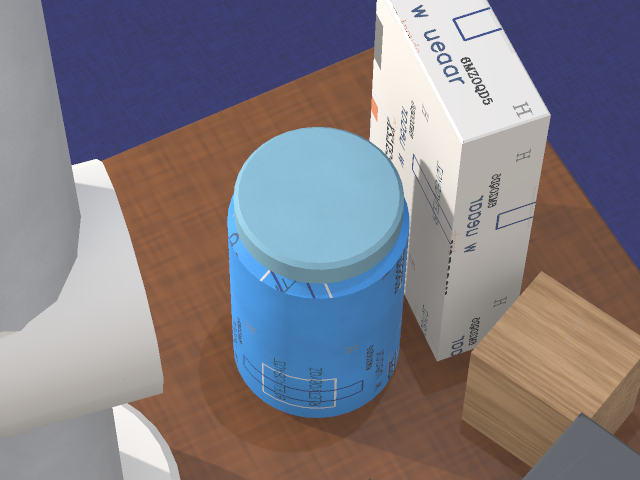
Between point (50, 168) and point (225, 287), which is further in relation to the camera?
point (225, 287)

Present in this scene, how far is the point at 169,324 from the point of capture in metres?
1.015

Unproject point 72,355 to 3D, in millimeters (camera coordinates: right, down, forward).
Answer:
(-87, 40, 757)

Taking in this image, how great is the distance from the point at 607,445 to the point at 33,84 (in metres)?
0.326

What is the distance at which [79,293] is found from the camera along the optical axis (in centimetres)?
75.3

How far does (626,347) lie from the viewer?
0.939 metres

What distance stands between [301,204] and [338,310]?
0.048 m

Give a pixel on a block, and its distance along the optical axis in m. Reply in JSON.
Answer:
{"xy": [550, 371], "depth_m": 0.932}

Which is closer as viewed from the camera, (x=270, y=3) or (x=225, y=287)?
(x=225, y=287)

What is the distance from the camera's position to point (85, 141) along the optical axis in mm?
2109

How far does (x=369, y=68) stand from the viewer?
1.095m

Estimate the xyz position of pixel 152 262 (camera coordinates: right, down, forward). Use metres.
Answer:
(-0.080, 0.011, 1.033)

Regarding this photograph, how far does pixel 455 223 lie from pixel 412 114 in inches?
1.95

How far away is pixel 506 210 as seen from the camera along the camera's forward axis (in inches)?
35.91

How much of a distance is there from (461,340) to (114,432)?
19.3cm

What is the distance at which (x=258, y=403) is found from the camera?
993mm

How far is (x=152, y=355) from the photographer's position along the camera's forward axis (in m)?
0.768

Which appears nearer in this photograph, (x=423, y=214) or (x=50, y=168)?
(x=50, y=168)
